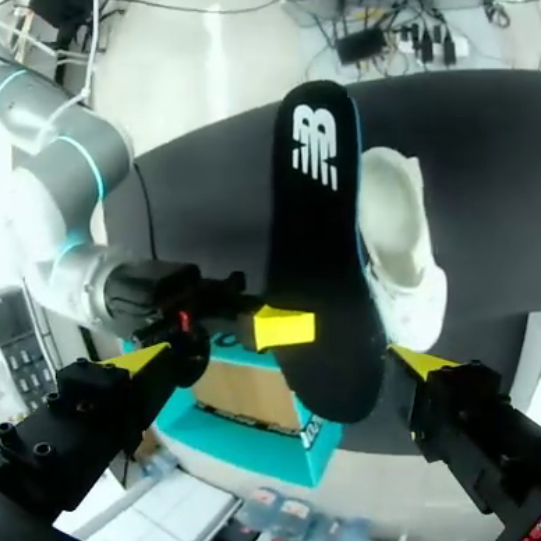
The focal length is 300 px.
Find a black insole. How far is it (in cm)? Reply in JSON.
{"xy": [315, 273], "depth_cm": 18.8}
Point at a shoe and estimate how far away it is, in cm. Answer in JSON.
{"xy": [386, 197], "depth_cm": 33.0}
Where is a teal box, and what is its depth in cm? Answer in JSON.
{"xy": [297, 460], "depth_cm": 46.1}
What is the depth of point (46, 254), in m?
0.244
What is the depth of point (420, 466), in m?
1.263
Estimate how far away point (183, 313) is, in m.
0.206
